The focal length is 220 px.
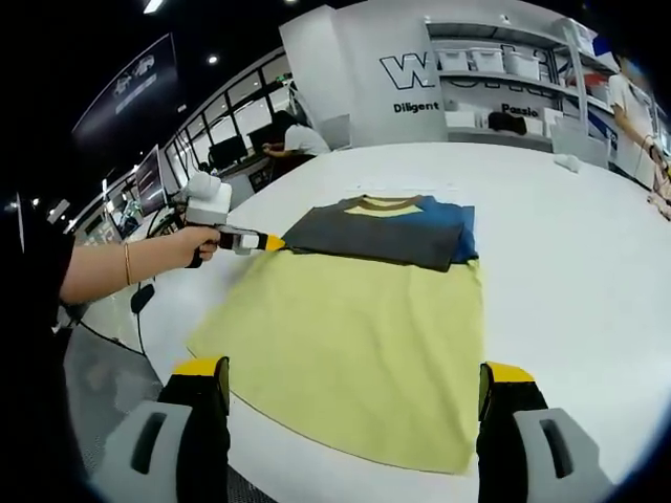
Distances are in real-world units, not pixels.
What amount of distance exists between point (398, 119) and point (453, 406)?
273.6cm

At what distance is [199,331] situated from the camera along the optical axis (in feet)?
0.891

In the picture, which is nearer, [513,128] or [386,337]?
[386,337]

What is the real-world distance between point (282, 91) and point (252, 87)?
708mm

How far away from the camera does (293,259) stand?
0.358 metres

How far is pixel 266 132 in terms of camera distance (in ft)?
9.475

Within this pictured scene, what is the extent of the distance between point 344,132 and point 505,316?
230.0cm

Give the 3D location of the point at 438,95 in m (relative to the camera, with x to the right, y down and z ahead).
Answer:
(1.012, -1.857, 1.789)

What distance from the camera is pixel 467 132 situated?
1.490m

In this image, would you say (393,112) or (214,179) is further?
(393,112)

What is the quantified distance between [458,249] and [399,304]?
115 millimetres

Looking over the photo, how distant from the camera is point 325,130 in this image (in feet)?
6.776

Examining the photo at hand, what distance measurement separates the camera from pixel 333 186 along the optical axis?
0.611m

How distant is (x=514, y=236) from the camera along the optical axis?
0.887ft

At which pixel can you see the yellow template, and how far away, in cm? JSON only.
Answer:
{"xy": [356, 345], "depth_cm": 20.9}

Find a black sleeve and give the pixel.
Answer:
[38, 263]

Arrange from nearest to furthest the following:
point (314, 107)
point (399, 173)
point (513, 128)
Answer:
point (399, 173) → point (513, 128) → point (314, 107)

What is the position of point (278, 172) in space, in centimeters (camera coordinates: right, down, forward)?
(-73.2, -95.0, 211.4)

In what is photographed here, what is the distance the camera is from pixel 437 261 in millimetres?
265
